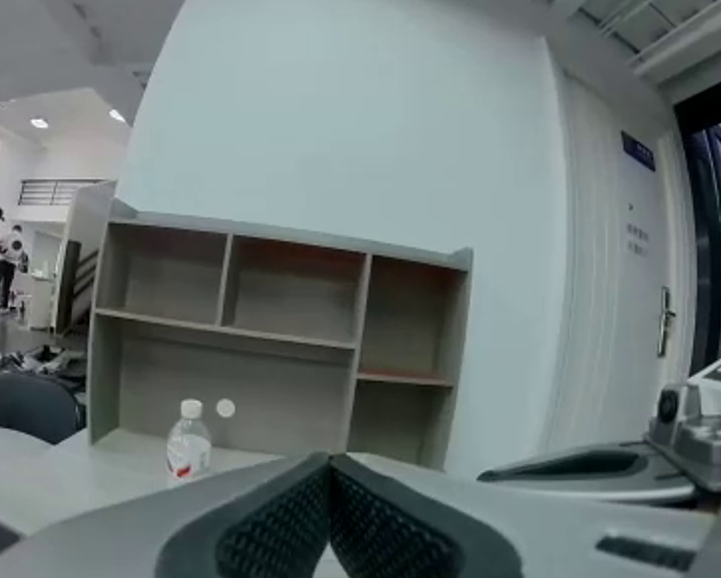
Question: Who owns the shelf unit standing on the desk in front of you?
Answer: I can't tell from the photo who owns the shelf unit.

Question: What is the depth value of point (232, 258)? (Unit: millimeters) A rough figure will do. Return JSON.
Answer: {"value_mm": 632}

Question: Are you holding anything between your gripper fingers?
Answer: No, nothing.

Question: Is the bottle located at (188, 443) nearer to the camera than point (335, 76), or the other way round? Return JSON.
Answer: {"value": "bottle located at (188, 443)"}

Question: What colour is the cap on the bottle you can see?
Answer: The cap on the bottle is white.

